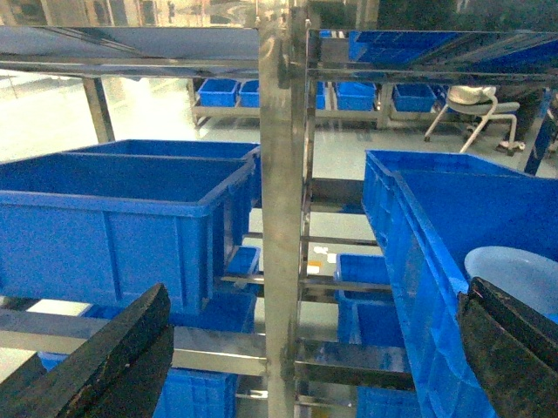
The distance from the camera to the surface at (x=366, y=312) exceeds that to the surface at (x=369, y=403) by 29.9 centimetres.
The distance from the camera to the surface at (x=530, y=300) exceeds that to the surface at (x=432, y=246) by 17.7 centimetres.
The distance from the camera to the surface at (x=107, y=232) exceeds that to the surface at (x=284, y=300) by 7.7 centimetres.
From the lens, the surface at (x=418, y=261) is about 43.8 centimetres away.
